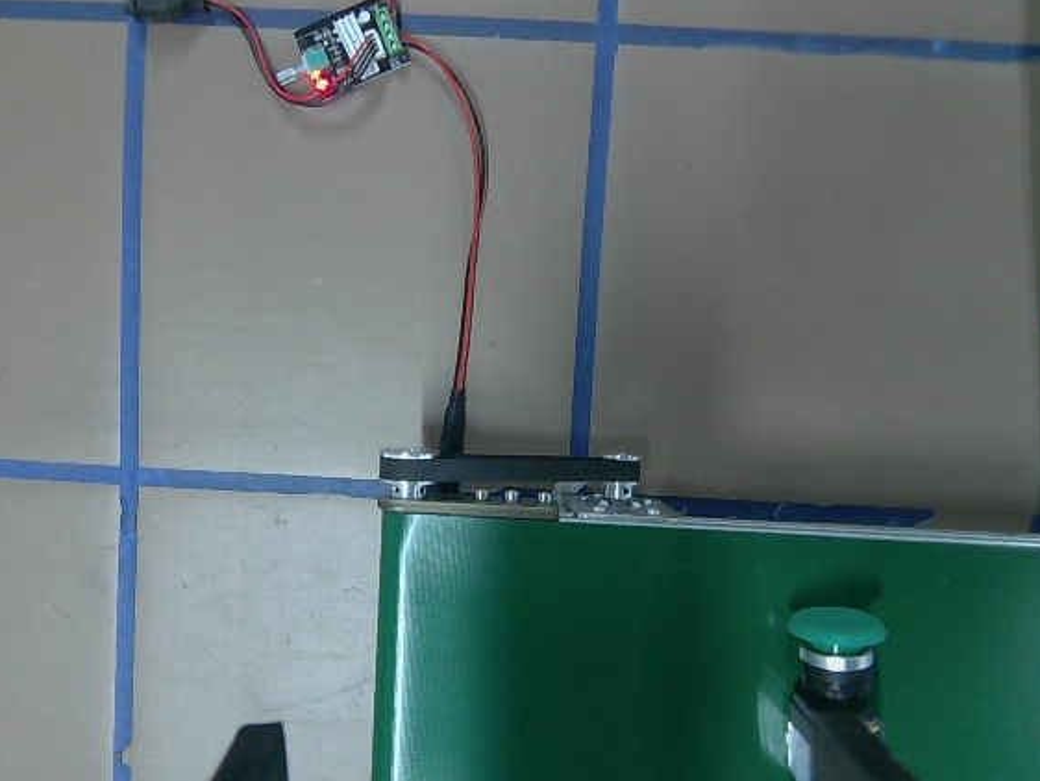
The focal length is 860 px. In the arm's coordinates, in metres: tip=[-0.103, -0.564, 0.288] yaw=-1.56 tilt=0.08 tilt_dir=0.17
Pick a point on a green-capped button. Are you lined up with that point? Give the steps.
Green-capped button: at (833, 630)
Spot straight below the gripper: (514, 540)
Gap right in the picture: about 0.136 m
Gap up in the picture: about -0.037 m
Picture right, in the arm's axes = (cos(yaw), sin(yaw)) = (cos(-1.56), sin(-1.56)) = (0.011, -1.000)
Picture up, in the arm's axes = (-sin(yaw), cos(yaw)) = (1.000, 0.011)
Move = gap right * picture right + gap up * picture up = 0.136 * (0.011, -1.000) + (-0.037) * (1.000, 0.011) = (-0.036, -0.136) m
Goal = tip + move = (-0.103, -0.564) + (-0.036, -0.136) = (-0.139, -0.700) m
Length of the move = sqrt((-0.036)^2 + (-0.136)^2) = 0.141 m
Lined up (within 0.02 m)? 0.141 >= 0.02, so no
